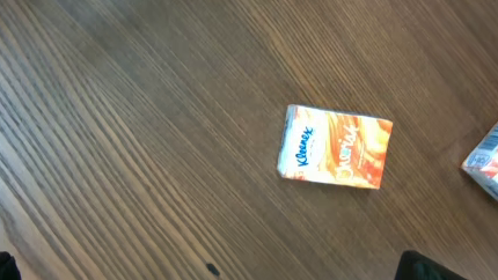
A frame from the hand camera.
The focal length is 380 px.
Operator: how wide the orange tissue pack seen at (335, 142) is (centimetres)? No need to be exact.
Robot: 5cm or so.
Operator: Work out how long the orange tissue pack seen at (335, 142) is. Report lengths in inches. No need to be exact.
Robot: I'd put the orange tissue pack seen at (335, 142) at 3in.
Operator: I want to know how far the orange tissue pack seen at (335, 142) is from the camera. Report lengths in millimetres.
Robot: 263mm.
